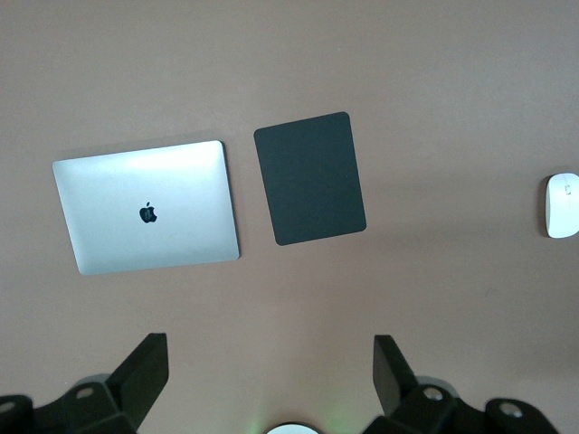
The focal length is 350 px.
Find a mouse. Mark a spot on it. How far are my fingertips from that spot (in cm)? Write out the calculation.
Where the fingertips would meet: pixel (270, 353), depth ≈ 16.4 cm
Mouse: pixel (562, 207), depth ≈ 58.8 cm
Ahead = object depth − fingertip depth = 58.8 − 16.4 = 42.4 cm
Right of the fingertips ≈ 46.7 cm
Down from the fingertips ≈ -8.5 cm
Distance = √(ahead² + right² + down²) = √(42.4² + 46.7² + (-8.5)²) = 63.6 cm
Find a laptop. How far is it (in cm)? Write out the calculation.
Pixel: (151, 208)
Edge pixels: (66, 220), (231, 199)
Size in the image = √((231 − 66)² + (220 − 199)²) = 166 px
Actual size ≈ 30.7 cm
Depth = focal length × actual size ÷ size in the image = 350 × 30.7 ÷ 166 = 64.7 cm
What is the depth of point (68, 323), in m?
0.679
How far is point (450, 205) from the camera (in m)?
0.616
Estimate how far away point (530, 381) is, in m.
0.680
